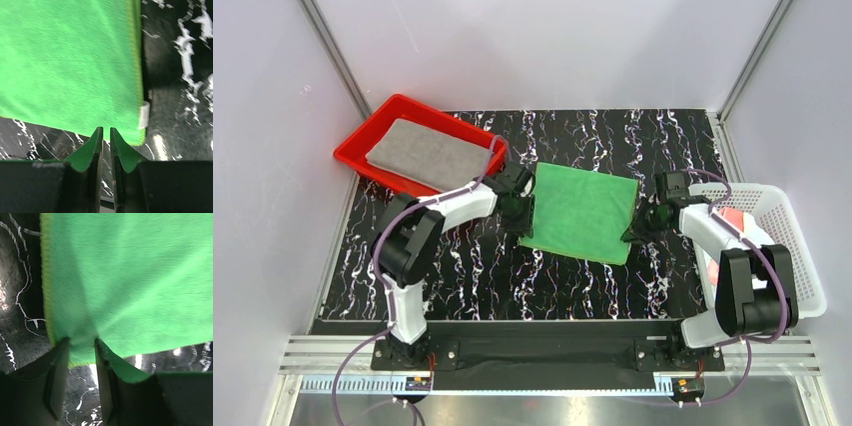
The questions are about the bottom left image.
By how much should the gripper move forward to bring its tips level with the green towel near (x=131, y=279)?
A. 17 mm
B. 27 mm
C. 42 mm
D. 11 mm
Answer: B
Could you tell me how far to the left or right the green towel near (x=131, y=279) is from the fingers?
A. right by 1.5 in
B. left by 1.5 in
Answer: A
